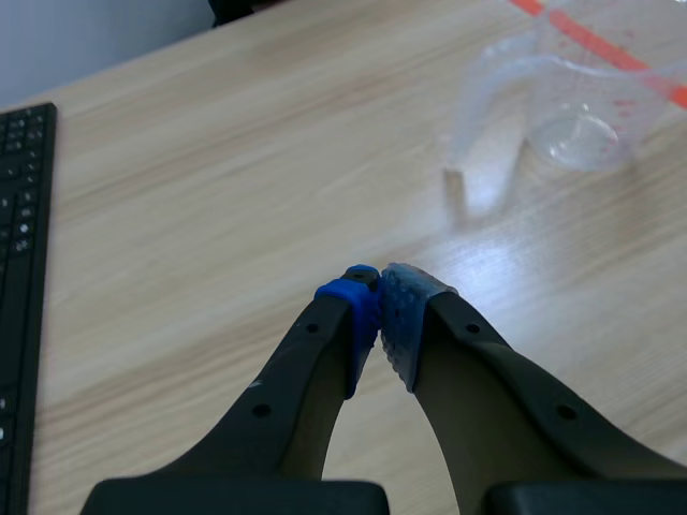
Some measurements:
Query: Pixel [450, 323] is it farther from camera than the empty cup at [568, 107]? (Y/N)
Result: N.
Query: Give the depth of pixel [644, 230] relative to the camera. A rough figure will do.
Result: 0.27 m.
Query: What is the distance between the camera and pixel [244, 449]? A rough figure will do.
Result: 0.06 m.
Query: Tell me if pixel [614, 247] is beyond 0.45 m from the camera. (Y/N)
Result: N.
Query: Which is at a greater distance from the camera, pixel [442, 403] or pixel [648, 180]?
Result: Pixel [648, 180].
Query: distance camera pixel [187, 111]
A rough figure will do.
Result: 0.41 m.
